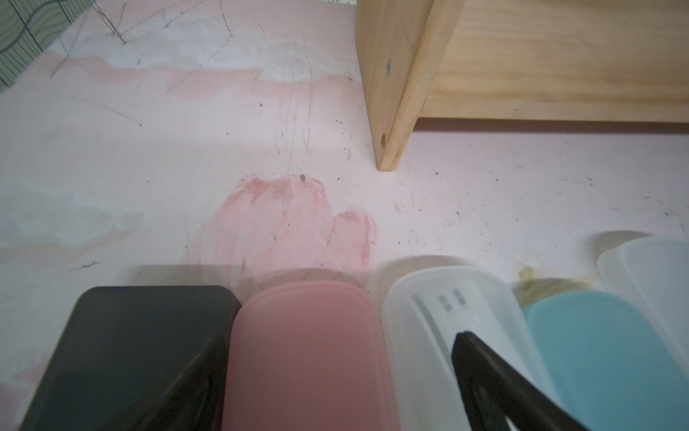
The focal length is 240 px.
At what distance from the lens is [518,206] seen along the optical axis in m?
0.189

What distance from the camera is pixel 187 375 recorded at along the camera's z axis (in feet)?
0.236

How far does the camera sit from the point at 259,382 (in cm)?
10.6

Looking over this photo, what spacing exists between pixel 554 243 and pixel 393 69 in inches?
6.44

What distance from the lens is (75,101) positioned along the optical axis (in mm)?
204

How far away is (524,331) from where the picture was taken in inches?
5.02

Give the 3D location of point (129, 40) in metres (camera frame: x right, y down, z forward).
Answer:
(-0.220, -0.165, 0.251)

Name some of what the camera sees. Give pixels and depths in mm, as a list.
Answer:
- pink case [305,354]: 114 mm
- frosted case [440,327]: 125 mm
- black case [130,354]: 103 mm

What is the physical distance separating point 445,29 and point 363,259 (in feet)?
0.400

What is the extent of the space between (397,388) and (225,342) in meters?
0.084

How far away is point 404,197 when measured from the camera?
0.185 metres

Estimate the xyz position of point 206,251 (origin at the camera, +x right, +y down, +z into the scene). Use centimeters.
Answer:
(-8.4, 2.5, 15.2)

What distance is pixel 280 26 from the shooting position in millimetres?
289

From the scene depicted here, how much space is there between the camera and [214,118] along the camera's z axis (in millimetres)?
208

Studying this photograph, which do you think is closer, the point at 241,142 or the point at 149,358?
the point at 149,358

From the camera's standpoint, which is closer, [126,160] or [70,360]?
[70,360]

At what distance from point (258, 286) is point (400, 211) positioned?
0.108m

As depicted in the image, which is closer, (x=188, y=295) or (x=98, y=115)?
(x=188, y=295)
